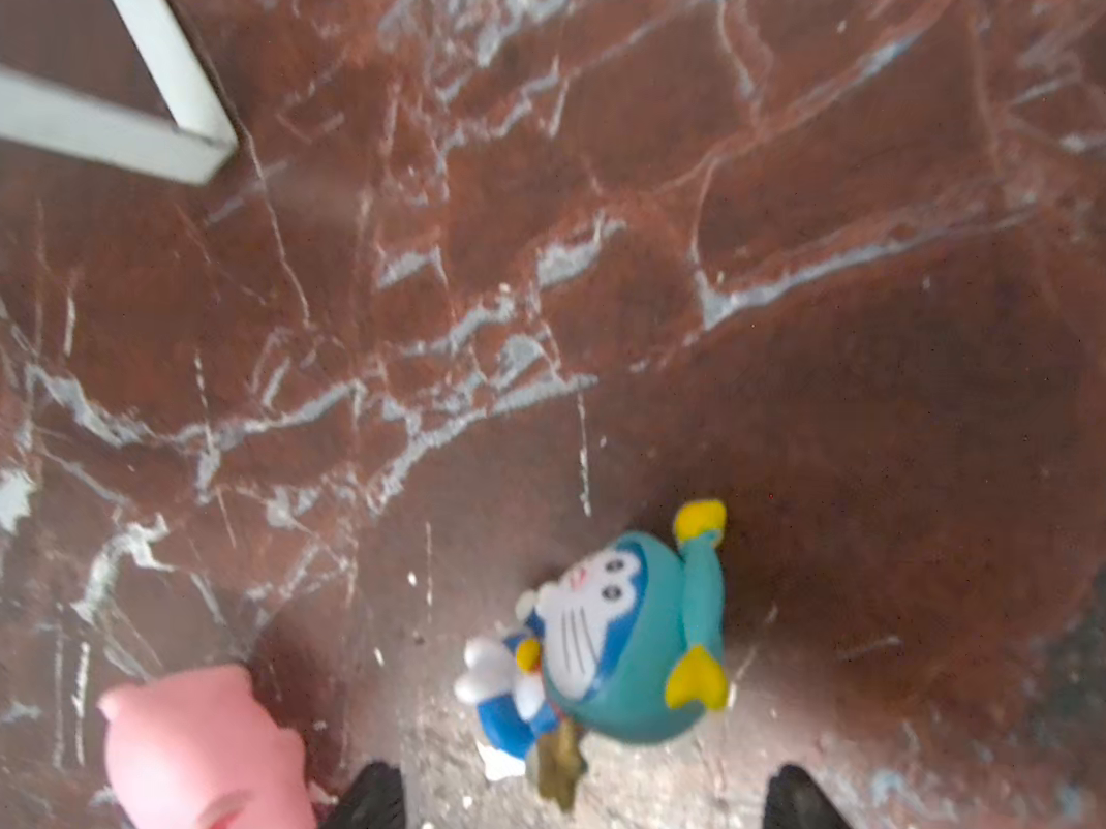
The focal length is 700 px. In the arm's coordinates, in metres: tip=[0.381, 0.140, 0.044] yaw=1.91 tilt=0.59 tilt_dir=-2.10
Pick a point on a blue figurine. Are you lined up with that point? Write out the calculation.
Blue figurine: pixel (616, 641)
Spot straight below the gripper: (642, 689)
Offset right in the picture ~ 0.004 m
Offset up in the picture ~ 0.019 m
Picture right, in the arm's axes = (cos(yaw), sin(yaw)) = (cos(1.91), sin(1.91)) = (-0.333, 0.943)
Picture up, in the arm's axes = (-sin(yaw), cos(yaw)) = (-0.943, -0.333)
Move = offset right * picture right + offset up * picture up = 0.004 * (-0.333, 0.943) + 0.019 * (-0.943, -0.333) = (-0.019, -0.003) m
New position = tip + move = (0.381, 0.140) + (-0.019, -0.003) = (0.362, 0.137) m
Length of the move = sqrt((-0.019)**2 + (-0.003)**2) = 0.019 m
Lined up (within 0.02 m)? 0.019 < 0.02, so yes
